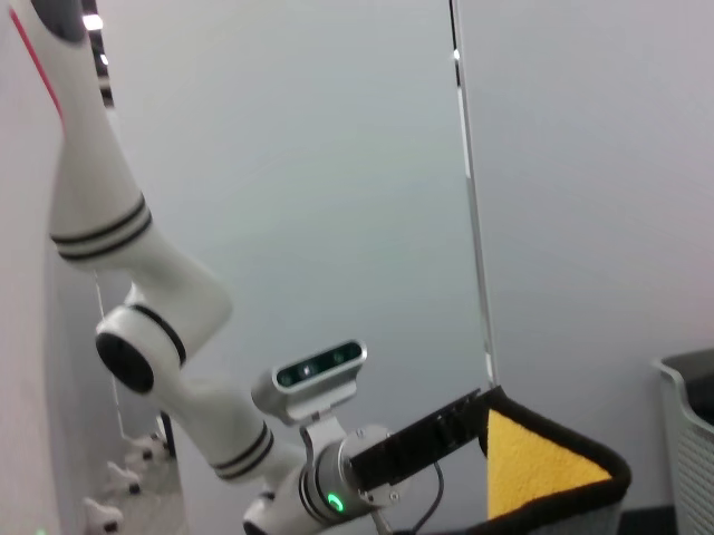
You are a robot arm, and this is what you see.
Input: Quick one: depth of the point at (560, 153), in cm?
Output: 75.8 cm.
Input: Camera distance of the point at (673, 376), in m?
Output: 0.668 m.
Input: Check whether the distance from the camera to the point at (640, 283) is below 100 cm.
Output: Yep.
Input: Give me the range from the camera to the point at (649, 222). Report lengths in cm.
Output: 75.7 cm.
